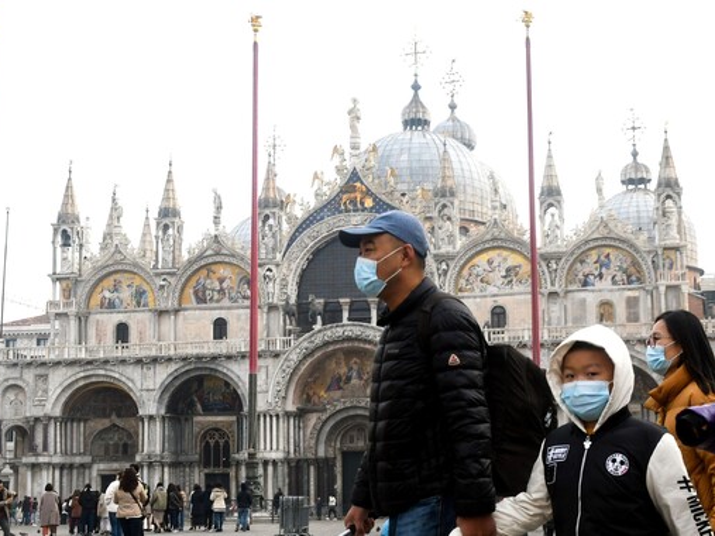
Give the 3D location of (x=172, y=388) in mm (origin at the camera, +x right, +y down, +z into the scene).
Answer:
(-6448, 4209, 44946)

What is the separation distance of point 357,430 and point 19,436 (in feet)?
42.9

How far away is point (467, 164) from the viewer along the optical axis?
60.4 m

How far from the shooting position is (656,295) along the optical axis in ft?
140

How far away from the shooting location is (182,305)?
47415 mm

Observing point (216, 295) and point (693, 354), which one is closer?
point (693, 354)

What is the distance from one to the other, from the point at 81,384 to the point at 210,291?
18.8 ft

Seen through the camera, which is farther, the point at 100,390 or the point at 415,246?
the point at 100,390

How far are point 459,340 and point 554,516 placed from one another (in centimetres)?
96

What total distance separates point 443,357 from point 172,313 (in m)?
41.8

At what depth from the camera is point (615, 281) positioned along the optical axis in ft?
143

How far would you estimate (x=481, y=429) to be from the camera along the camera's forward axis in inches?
235

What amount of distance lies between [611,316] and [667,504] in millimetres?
38773

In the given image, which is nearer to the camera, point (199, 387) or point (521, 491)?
point (521, 491)

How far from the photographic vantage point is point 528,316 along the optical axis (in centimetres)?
4400

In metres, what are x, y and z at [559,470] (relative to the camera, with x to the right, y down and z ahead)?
(0.91, 0.91, 5.78)

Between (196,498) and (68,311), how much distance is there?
15470 mm

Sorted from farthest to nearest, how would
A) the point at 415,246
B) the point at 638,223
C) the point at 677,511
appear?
the point at 638,223 → the point at 415,246 → the point at 677,511

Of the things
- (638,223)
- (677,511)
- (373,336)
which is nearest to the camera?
(677,511)

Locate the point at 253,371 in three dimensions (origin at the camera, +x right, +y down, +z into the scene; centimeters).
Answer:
(-241, 239, 2973)

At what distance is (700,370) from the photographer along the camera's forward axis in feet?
25.0

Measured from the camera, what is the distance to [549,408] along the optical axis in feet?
22.0

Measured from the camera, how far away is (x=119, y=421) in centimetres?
4674
